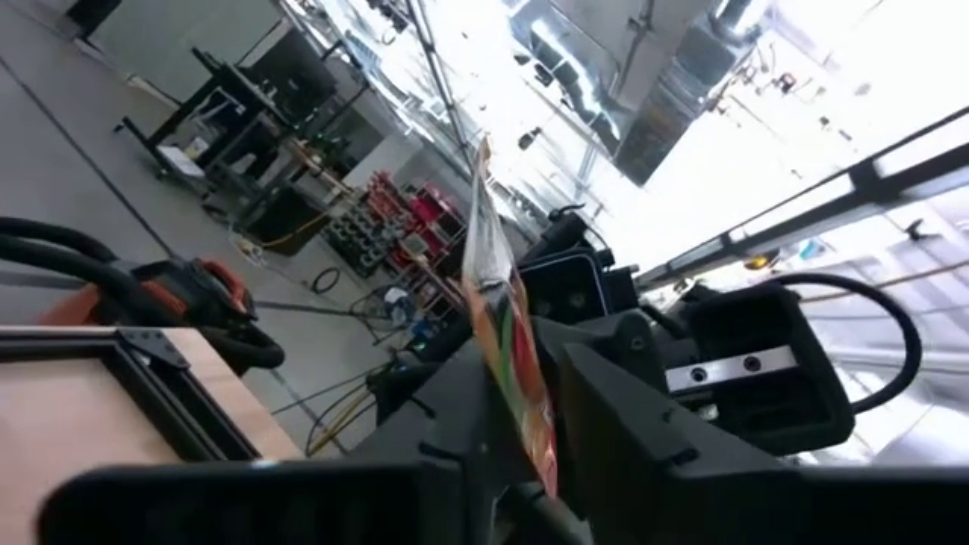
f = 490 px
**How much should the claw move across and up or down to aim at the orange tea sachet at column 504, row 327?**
0.7 cm to the left and 0.9 cm up

